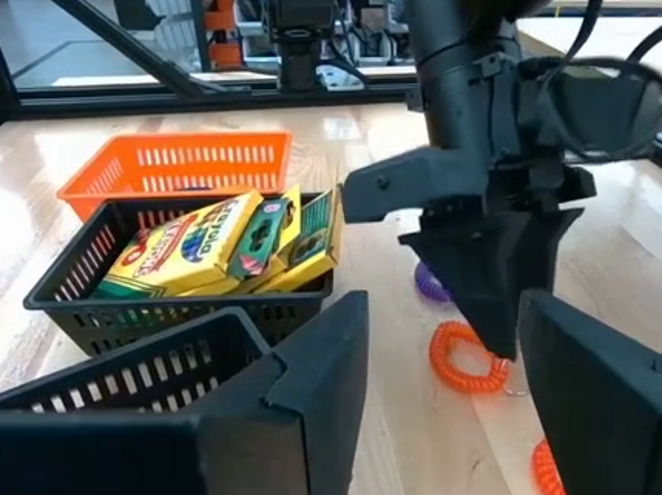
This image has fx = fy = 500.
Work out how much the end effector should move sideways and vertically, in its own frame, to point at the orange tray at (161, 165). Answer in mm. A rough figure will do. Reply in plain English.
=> The sideways and vertical offset from the gripper's axis to the orange tray at (161, 165) is 218 mm to the left and 49 mm down.
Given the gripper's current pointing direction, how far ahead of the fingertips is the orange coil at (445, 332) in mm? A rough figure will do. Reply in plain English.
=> I'd say 172 mm.
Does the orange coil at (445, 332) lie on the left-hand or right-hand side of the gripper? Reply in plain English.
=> Right, no doubt.
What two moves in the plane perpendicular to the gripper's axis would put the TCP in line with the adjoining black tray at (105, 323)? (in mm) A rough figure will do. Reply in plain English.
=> You'd move 163 mm to the left and 84 mm down.
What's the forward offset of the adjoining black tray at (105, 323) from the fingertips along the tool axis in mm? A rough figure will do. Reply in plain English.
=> 130 mm in the pointing direction.
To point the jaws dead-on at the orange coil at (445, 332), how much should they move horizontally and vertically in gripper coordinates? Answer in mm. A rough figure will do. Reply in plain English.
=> The in-plane displacement from the gripper axis to the orange coil at (445, 332) amounts to 20 mm to the right and 116 mm down.
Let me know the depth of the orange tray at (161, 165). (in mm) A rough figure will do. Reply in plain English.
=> 439 mm or so.
